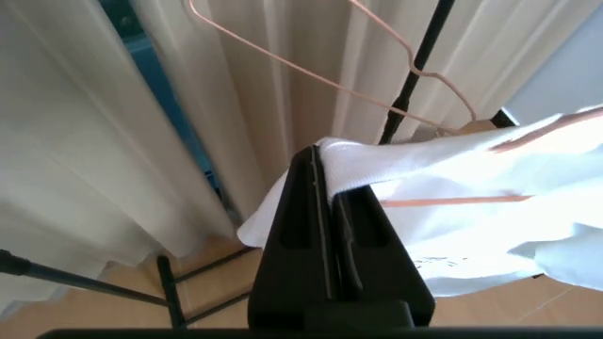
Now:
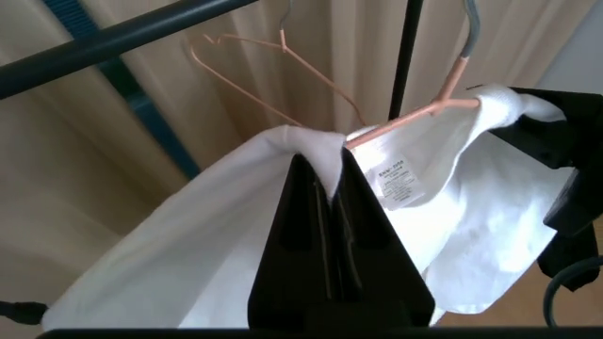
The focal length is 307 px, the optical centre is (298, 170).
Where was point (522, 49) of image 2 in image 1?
[532, 37]
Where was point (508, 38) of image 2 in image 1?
[523, 22]
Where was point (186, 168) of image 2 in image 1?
[176, 118]
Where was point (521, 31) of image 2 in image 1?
[537, 17]
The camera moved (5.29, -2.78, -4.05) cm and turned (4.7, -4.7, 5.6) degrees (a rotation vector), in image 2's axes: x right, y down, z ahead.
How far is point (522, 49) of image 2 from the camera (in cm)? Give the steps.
In image 1: (532, 37)
Lens distortion: small
Corrected for the turn = (532, 37) rotated by (-4.7, 4.7, -5.6) degrees = (551, 34)
Parallax in x = 551 − 522 = 29 px
Pixels from centre = 551 − 298 = 253 px
Depth = (focal length × move right − pixels from centre × move ahead) / parallax = (307 × 5.29 − 253 × (-4.05)) / 29 = (1624.03 − (-1024.65)) / 29 = 2648.68 / 29 = 91.3 cm
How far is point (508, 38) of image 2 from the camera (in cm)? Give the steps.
In image 1: (523, 22)
Lens distortion: small
Corrected for the turn = (523, 22) rotated by (-4.7, 4.7, -5.6) degrees = (539, 21)
Parallax in x = 539 − 508 = 31 px
Pixels from centre = 539 − 298 = 241 px
Depth = (focal length × move right − pixels from centre × move ahead) / parallax = (307 × 5.29 − 241 × (-4.05)) / 31 = (1624.03 − (-976.05)) / 31 = 2600.08 / 31 = 83.9 cm
